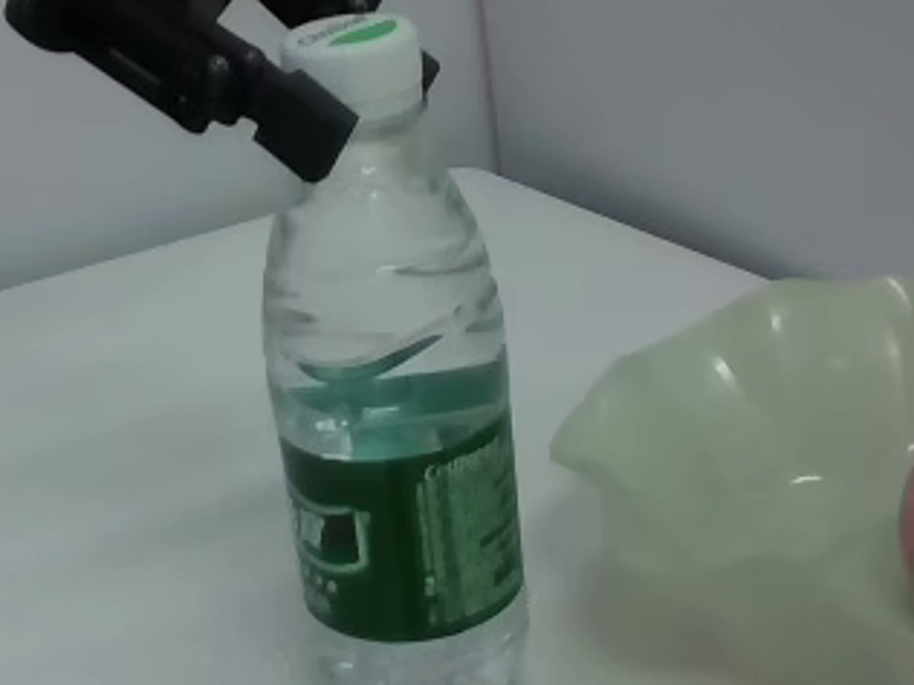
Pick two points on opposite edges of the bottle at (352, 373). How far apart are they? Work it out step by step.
Real span ≈ 6.0 cm
Opposite edges: (269, 383), (505, 356)
Span in the image = sqrt((505 - 269)^2 + (383 - 356)^2) = 238 px
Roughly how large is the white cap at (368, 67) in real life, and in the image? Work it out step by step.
Real span ≈ 3.2 cm
Opposite edges: (284, 67), (420, 67)
Span in the image = 420 - 284 = 136 px
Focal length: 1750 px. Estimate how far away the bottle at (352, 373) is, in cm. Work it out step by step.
Depth = focal length * real span / span in the image = 1750 * 6.0 / 238 = 44.1 cm
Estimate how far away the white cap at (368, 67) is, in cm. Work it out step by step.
Depth = focal length * real span / span in the image = 1750 * 3.2 / 136 = 41.2 cm
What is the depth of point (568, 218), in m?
0.836
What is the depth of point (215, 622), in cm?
54.3
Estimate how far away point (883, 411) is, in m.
0.547
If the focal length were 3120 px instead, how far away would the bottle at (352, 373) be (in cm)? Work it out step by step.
Depth = focal length * real span / span in the image = 3120 * 6.0 / 238 = 78.7 cm
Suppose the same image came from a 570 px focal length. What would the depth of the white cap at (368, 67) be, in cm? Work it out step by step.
Depth = focal length * real span / span in the image = 570 * 3.2 / 136 = 13.4 cm
